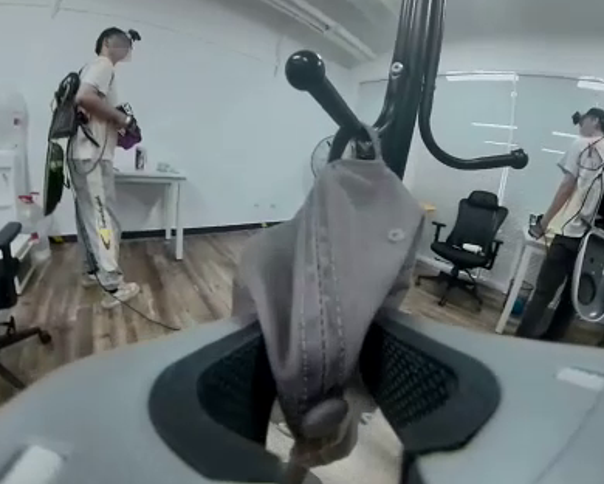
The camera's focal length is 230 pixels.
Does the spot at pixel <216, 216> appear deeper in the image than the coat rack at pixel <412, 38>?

yes

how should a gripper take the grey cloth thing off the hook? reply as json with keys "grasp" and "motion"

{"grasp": "pinch the fabric gently near the top, just below the hook", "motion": "lift it up until it clears the ball end of the hook, then pull it away"}

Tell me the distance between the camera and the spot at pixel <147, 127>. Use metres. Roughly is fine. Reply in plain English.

From where the picture was taken, the spot at pixel <147, 127> is about 1.9 metres away.

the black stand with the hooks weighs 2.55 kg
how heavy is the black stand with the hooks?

2.55 kg

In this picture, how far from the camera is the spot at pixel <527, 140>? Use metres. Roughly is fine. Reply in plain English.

The photo places the spot at pixel <527, 140> at a depth of 1.7 metres.

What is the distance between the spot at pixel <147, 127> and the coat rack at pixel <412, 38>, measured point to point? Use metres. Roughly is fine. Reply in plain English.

Going straight from the spot at pixel <147, 127> to the coat rack at pixel <412, 38> covers 2.6 metres.

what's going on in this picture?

a grey fabric item hangs from a black hooked stand between the gripper's jaws, with two people wearing head-mounted gear standing at white tables in a room with a wood-look floor.

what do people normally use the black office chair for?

it's for sitting on, usually while working at a desk.

